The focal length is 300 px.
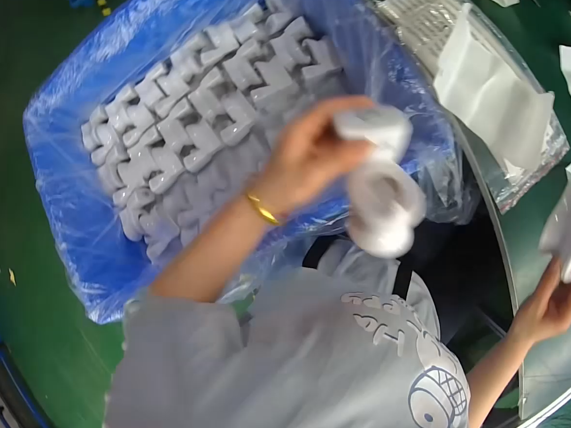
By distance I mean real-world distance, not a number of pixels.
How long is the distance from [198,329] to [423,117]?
38.6 cm

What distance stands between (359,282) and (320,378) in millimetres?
243

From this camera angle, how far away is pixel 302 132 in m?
0.26

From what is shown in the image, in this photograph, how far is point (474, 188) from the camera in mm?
405

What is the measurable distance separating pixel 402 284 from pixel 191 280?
296mm

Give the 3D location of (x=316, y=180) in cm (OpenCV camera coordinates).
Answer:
(2.7, -2.9, 25.5)

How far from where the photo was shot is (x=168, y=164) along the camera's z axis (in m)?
0.64

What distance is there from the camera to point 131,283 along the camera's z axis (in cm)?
54.0

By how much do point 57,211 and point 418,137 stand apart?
2.169 ft

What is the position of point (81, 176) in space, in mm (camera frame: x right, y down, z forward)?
(-477, -103, 585)

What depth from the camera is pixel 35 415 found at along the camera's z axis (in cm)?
137.2

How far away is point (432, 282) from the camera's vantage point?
0.59 m

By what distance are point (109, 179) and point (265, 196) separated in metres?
0.57

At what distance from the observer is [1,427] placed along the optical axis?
109.9cm

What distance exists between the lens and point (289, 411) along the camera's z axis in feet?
0.50

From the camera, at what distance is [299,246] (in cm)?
49.2

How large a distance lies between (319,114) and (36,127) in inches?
25.43

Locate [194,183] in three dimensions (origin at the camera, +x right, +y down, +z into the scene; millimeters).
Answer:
(-216, -76, 691)
